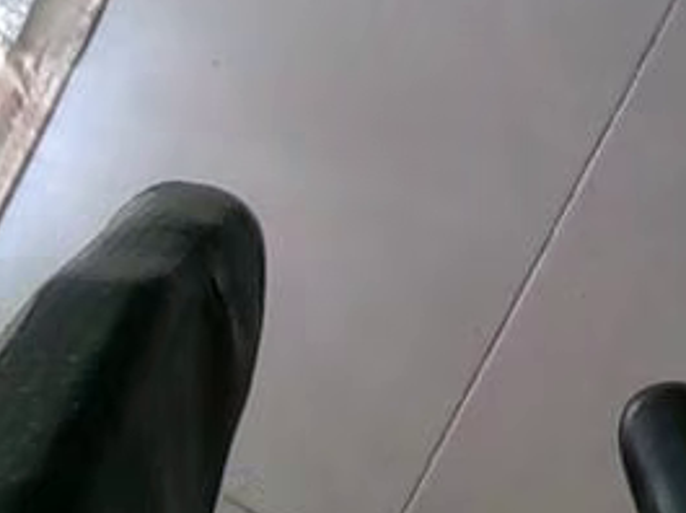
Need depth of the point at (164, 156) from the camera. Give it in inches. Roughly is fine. Maybe 28 in.
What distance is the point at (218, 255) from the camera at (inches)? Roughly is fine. Maybe 4 in.
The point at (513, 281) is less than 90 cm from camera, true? Yes.
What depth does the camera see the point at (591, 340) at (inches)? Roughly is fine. That's 26 in.
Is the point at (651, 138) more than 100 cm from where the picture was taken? No.
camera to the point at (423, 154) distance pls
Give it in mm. Depth: 663 mm.
